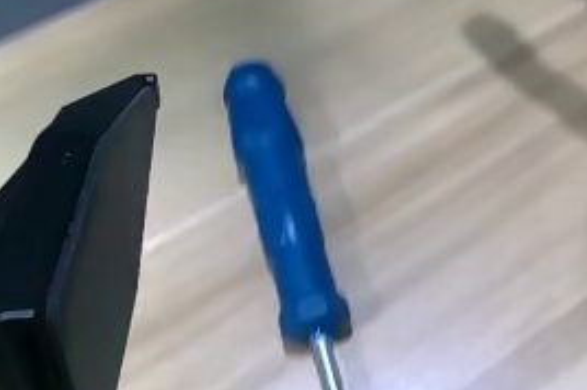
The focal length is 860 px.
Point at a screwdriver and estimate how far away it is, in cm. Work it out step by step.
Pixel: (268, 143)
Edges: (265, 257), (322, 242)
Size in pixels = sqrt((322 - 265)**2 + (257 - 242)**2) = 59 px
Real size ~ 1.6 cm
Distance = focal length * real size / size in pixels = 860 * 1.6 / 59 = 23.3 cm
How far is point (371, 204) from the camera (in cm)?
25.6
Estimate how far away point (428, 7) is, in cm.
30.4
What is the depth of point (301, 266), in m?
0.229
